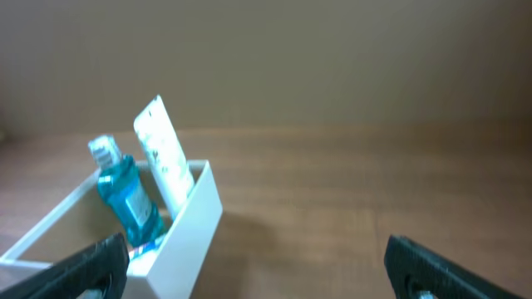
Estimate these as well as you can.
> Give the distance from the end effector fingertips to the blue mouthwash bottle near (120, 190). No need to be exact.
Distance is 0.31 meters.
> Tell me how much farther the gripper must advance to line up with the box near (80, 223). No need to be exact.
0.23 meters ahead.
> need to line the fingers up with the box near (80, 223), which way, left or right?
Left, I think.
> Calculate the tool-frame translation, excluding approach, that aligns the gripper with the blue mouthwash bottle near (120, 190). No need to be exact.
Go 0.19 meters left and 0.12 meters down.
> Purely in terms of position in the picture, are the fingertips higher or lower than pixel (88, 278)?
In the picture, the fingertips appear higher than pixel (88, 278).
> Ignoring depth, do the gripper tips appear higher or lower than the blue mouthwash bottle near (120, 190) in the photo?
The gripper tips are lower in the photo.
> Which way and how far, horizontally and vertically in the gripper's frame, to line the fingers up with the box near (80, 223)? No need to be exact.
Move 0.27 meters left and 0.19 meters down.
